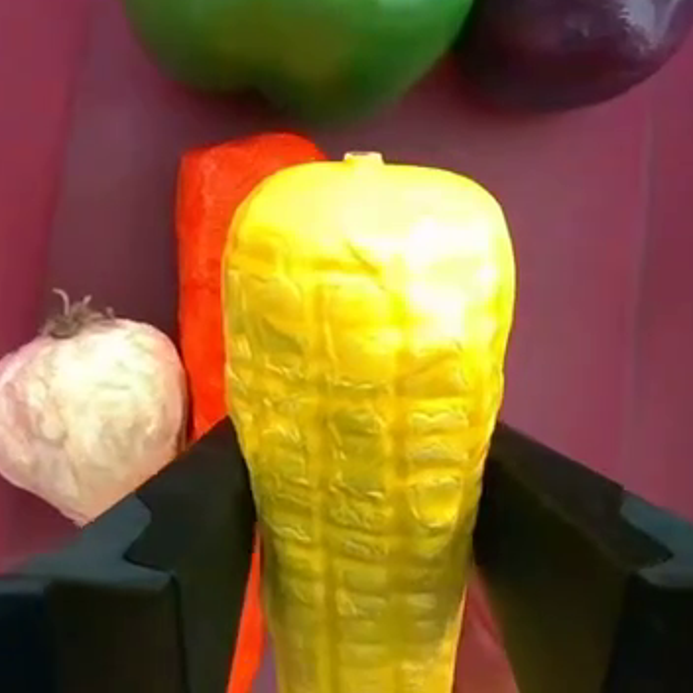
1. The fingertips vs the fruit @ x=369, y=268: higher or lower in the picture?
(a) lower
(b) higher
(a) lower
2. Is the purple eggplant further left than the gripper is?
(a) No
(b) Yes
(a) No
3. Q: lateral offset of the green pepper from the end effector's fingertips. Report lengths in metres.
left 0.007 m
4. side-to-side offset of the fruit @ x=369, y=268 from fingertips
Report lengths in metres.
left 0.004 m
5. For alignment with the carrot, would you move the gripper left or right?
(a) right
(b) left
(b) left
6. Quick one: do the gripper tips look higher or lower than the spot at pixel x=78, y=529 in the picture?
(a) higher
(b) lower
(a) higher
